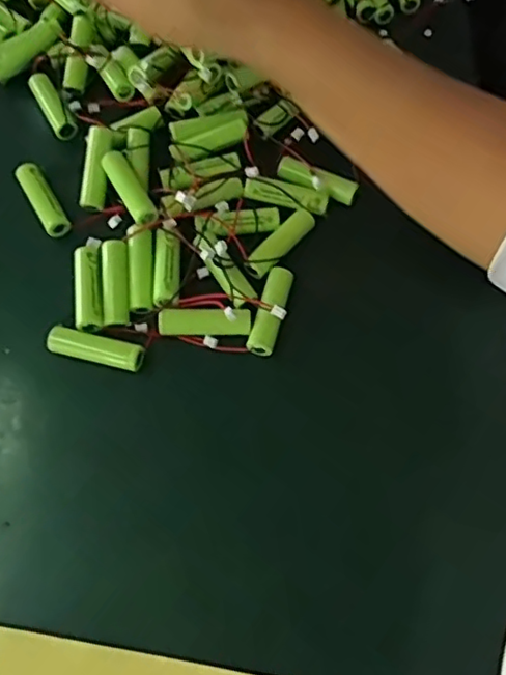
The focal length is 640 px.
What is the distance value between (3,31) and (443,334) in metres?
0.358

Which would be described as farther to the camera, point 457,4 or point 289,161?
point 457,4

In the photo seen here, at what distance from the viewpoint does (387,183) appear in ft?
1.082

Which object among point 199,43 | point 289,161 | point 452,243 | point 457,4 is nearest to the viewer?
point 199,43

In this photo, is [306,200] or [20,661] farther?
[306,200]

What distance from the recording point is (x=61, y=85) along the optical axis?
16.42 inches

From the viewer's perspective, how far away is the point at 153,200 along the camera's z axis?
36.9 cm

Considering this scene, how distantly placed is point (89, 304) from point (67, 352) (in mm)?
28

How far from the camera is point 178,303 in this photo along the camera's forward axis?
346 mm

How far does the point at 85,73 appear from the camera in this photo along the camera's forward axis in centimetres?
41.4

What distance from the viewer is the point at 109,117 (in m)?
0.416

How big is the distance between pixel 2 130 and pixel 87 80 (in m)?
0.065

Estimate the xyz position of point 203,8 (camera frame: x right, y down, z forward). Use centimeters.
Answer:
(-2.1, -14.1, 26.9)

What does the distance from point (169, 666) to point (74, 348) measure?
161mm

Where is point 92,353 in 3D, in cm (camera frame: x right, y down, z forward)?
(-8.6, 0.8, 34.3)

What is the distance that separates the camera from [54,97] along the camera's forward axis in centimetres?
41.2

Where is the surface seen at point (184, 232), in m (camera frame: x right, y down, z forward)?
(-0.040, -0.060, 0.366)

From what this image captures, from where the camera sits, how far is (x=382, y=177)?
329mm

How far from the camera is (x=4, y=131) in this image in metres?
0.421

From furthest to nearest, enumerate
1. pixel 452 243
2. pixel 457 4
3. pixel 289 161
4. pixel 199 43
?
1. pixel 457 4
2. pixel 289 161
3. pixel 452 243
4. pixel 199 43

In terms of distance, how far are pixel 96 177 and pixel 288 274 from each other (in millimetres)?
130
